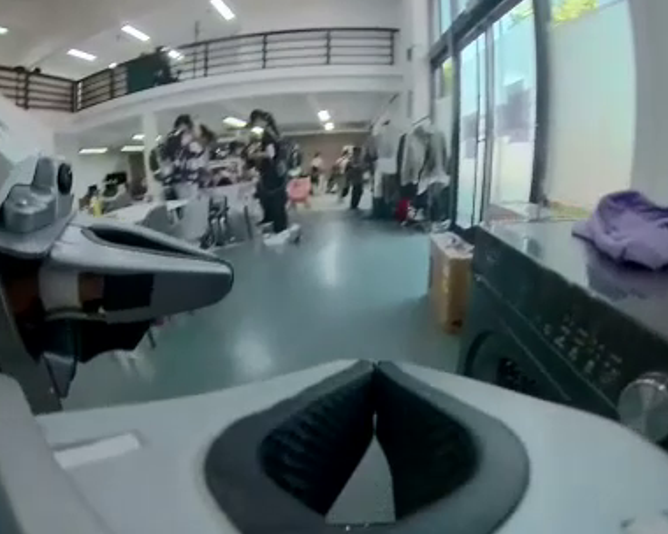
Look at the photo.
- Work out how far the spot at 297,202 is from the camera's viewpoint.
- 575.6 centimeters
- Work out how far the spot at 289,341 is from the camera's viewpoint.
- 157.4 centimeters
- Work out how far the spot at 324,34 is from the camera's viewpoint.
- 377.6 centimeters
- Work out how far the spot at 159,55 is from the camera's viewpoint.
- 390.7 centimeters
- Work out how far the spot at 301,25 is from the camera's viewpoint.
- 374.1 centimeters
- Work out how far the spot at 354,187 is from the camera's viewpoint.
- 506.1 centimeters
